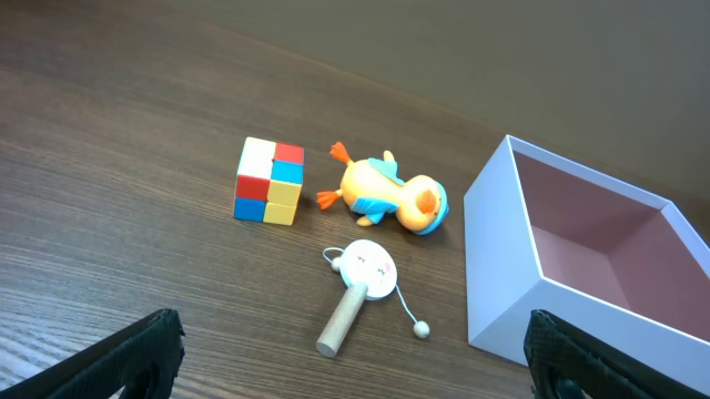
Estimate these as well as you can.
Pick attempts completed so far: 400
> How far does the camera sit from the cube near [270, 181], in mm? Tell me briefly.
274 millimetres or so.
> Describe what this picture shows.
A colorful puzzle cube, an orange and blue plush duck toy and a small rattle drum lie on a wooden surface beside an open white box, with two dark gripper fingers at the bottom edge.
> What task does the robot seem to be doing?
Probably putting toys into a box
> How far does the camera sit from the surface at [359, 126], in mm? Tell me briefly.
472 millimetres.
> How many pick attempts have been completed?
400 pick attempts
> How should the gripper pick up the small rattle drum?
Grasp it gently by its handle
